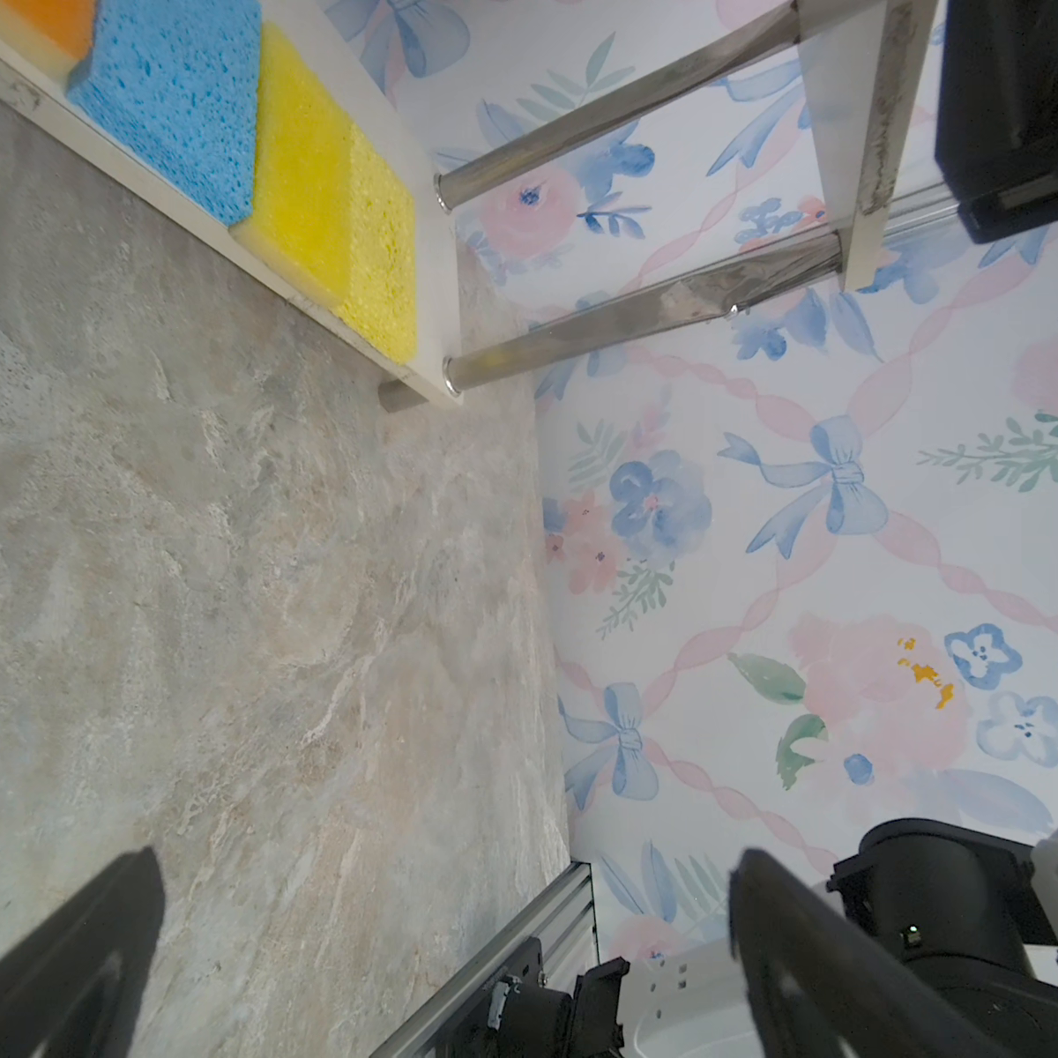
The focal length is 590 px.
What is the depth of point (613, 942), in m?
0.777
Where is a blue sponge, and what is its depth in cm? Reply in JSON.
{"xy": [167, 78], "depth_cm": 24.7}
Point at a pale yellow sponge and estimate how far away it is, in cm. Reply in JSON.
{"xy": [295, 229], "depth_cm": 30.3}
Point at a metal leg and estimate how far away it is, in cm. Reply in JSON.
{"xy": [766, 34], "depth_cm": 39.0}
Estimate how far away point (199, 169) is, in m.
0.257
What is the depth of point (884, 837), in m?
0.353
